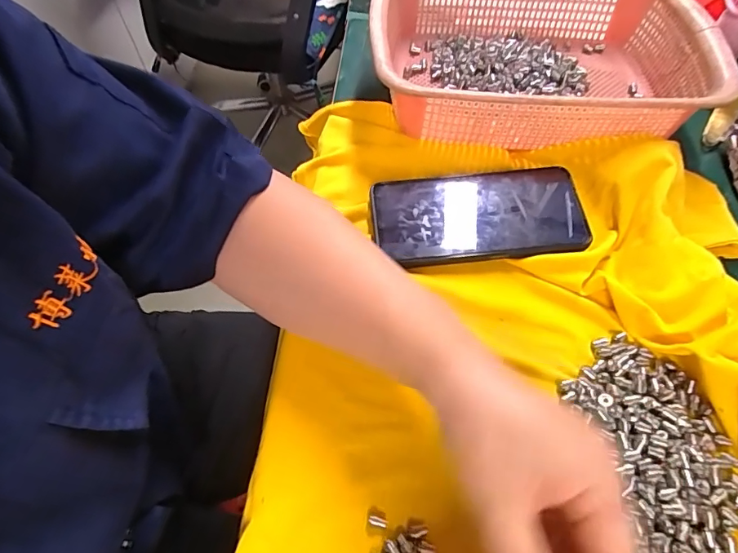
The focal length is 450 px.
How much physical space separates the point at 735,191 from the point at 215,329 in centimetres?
51.8

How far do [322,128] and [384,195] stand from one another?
123mm

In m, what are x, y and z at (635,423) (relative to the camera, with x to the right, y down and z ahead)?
(0.162, 0.090, 0.276)

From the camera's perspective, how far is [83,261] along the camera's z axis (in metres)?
0.191

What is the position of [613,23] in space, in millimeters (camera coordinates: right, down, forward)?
(259, -268, 479)

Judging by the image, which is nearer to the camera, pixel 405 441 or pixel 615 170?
pixel 405 441

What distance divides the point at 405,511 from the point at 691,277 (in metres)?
0.245

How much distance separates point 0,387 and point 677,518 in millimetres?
330

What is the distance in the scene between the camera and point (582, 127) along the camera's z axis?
36.9 centimetres

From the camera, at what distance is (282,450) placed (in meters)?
0.272

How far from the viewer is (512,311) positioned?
0.328 metres

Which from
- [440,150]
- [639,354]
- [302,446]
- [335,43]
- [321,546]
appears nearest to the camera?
[321,546]

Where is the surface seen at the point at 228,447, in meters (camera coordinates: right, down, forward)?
(-0.130, 0.158, 0.419)

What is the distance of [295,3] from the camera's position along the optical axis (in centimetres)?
96.8

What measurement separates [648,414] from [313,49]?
101.0 cm

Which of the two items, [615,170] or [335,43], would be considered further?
[335,43]

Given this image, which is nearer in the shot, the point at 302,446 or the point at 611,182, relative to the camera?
the point at 302,446

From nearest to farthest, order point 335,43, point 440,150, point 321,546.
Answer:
point 321,546, point 440,150, point 335,43

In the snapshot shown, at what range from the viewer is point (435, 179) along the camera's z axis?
367 mm

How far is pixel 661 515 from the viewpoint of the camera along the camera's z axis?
0.249 m

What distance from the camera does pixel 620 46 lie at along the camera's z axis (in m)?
0.492

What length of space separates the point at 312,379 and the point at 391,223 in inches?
5.26

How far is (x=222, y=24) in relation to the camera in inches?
39.91
